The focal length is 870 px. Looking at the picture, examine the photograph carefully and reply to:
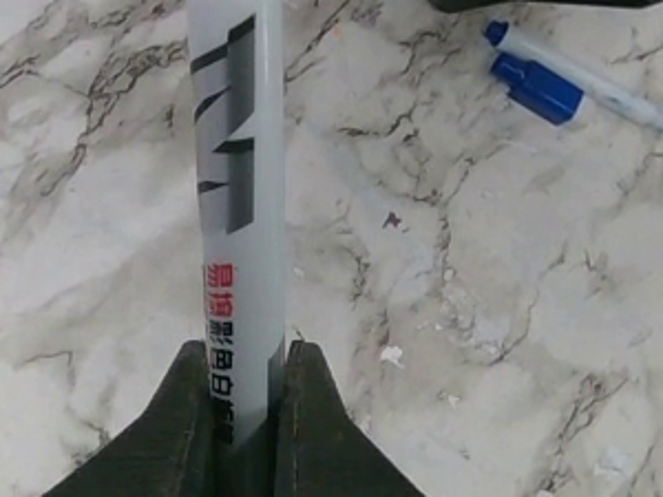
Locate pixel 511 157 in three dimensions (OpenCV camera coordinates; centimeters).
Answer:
(6.6, -3.3, 31.9)

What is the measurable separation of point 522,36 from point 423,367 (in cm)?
12.5

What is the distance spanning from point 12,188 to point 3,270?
1.02 inches

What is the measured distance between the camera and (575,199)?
0.33 meters

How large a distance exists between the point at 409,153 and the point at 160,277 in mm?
98

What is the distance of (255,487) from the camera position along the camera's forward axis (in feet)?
0.37

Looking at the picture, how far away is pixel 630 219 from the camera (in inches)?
13.05

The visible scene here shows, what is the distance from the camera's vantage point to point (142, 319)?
27.8 cm

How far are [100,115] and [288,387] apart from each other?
18.6cm

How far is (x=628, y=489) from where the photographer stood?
323mm

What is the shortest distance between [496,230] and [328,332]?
2.86 inches

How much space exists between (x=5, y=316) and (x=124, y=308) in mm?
37

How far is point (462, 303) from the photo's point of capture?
310 millimetres

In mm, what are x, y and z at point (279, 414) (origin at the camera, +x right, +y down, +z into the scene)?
(-7, 22, 112)

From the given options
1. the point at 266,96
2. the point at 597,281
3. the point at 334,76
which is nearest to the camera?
the point at 266,96

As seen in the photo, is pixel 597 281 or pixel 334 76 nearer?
pixel 334 76

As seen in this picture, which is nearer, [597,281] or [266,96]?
[266,96]

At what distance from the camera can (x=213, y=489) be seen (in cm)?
9.0

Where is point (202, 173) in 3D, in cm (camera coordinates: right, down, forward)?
(-1.5, -0.9, 9.8)

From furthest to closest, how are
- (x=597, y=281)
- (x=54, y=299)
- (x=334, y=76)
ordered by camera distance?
(x=597, y=281) → (x=334, y=76) → (x=54, y=299)

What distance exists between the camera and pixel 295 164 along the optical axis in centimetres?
29.6

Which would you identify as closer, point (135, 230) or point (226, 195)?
point (226, 195)

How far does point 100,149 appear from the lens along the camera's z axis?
0.28 m
